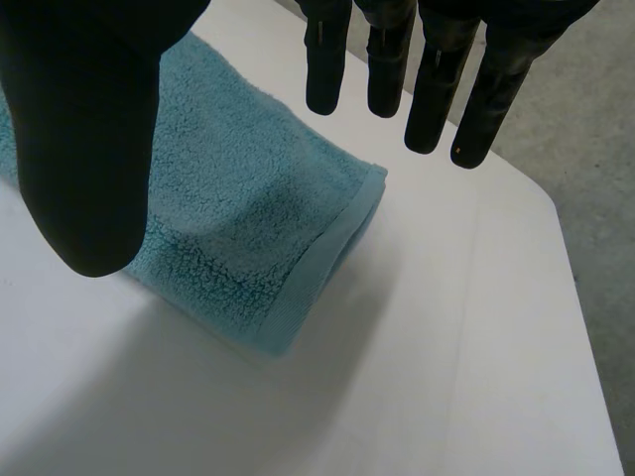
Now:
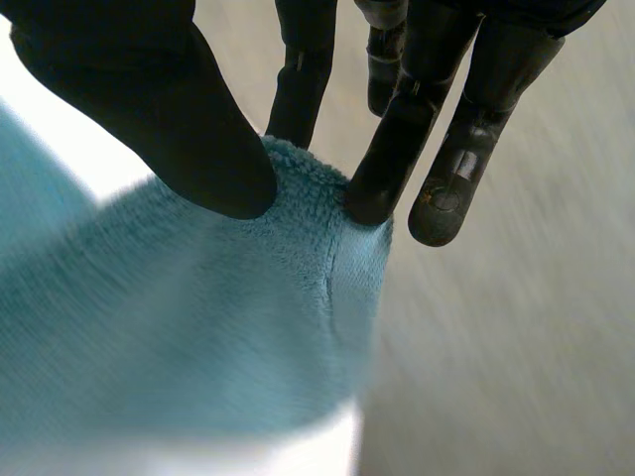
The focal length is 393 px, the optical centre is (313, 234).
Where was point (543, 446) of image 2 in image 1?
out of view
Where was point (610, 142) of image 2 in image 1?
out of view
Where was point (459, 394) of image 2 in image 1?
out of view
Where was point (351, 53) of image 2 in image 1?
out of view
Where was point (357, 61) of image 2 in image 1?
out of view
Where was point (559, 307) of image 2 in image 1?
out of view
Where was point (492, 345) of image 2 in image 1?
out of view
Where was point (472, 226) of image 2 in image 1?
out of view
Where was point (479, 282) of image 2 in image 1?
out of view
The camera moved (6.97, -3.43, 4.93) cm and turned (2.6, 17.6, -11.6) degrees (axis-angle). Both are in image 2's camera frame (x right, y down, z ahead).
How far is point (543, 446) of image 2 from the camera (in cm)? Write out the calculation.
Match in image 1: out of view, so can't triangulate
Estimated depth ≈ 70.8 cm
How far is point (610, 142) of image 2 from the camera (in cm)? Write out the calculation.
Match in image 1: out of view, so can't triangulate
Estimated depth ≈ 50.3 cm
